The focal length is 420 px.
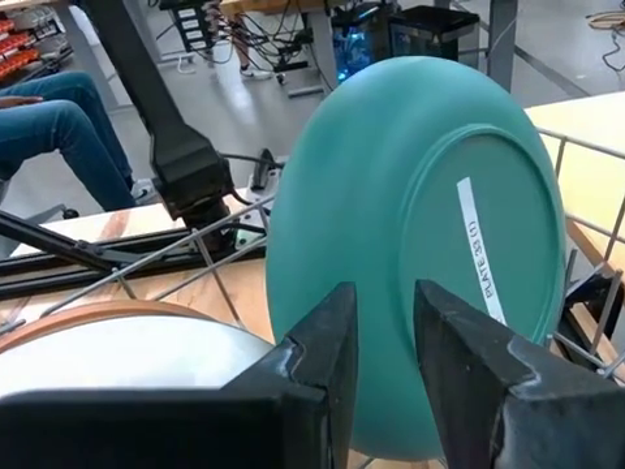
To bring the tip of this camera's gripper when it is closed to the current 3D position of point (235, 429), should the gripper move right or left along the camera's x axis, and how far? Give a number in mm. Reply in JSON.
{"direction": "left", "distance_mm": 23}

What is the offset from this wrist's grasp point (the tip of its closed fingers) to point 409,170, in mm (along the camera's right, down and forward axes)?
(17, -41, 37)

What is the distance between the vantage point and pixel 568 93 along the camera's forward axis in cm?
228.5

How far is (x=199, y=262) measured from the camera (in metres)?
0.571

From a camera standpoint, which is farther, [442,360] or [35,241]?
[35,241]

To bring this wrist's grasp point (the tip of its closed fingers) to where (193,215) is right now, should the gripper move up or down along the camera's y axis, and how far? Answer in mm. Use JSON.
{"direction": "up", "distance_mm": 42}

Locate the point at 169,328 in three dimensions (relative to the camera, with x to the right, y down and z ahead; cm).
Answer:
(-6.2, 4.1, 18.7)

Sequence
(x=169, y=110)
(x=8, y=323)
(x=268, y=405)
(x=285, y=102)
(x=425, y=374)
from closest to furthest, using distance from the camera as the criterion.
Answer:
(x=268, y=405)
(x=425, y=374)
(x=169, y=110)
(x=8, y=323)
(x=285, y=102)

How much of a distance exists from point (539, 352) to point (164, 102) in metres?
0.479

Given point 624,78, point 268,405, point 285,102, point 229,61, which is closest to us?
point 268,405

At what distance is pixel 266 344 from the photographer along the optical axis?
20.7 centimetres

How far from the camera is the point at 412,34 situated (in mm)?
2177

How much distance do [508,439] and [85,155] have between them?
165.4 cm

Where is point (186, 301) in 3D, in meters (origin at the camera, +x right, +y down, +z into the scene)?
(-0.154, 0.083, 0.530)

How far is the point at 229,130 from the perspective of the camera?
278.7 cm

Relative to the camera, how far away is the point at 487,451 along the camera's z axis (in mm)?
64

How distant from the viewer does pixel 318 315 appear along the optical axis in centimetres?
8.2

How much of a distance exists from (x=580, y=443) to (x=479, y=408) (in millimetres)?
25

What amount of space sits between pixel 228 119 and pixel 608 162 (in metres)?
2.681

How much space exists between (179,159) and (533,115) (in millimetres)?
593

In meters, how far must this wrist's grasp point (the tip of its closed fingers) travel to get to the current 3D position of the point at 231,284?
0.445

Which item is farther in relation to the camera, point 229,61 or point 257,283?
point 229,61

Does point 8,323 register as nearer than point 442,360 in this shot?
No

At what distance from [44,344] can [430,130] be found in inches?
6.69

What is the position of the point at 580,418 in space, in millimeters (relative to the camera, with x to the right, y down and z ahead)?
(28, 19, 42)

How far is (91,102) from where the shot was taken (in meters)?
1.690

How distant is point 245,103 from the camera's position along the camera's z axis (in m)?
3.145
